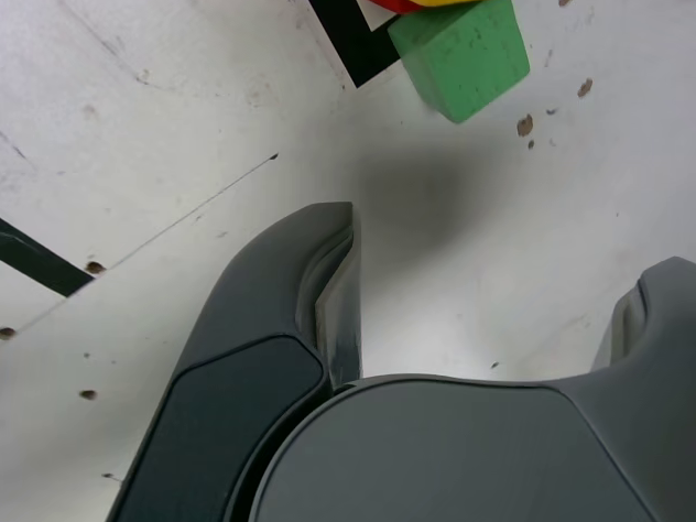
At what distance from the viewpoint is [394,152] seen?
23.8cm

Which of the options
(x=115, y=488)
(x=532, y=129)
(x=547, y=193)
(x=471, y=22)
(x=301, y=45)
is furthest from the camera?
(x=115, y=488)

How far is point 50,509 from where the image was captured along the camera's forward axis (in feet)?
1.065

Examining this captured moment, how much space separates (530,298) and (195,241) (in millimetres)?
266

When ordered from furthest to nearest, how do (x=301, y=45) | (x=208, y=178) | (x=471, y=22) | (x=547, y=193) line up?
(x=547, y=193) > (x=208, y=178) > (x=301, y=45) > (x=471, y=22)

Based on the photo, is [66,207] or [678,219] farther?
[678,219]

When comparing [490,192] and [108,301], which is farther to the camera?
[490,192]

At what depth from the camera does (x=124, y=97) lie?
0.181 meters

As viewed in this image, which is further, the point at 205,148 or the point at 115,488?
the point at 115,488

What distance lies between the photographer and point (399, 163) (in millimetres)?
243

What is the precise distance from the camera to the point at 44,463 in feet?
0.965

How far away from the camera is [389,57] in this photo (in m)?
0.206

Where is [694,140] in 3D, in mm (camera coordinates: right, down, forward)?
(244, -85, 303)

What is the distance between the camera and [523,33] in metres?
0.220

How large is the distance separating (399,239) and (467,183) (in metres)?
0.054

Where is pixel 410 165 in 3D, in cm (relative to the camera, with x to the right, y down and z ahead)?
(3.5, -5.4, 24.6)

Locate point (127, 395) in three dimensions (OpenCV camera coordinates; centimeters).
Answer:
(-14.7, 9.0, 28.2)

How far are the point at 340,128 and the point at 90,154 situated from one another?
0.117 meters

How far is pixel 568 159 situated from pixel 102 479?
408mm

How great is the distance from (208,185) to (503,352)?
297 millimetres

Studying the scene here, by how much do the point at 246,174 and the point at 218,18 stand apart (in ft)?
0.232

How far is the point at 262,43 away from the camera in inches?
7.33

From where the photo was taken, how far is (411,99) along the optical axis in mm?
223
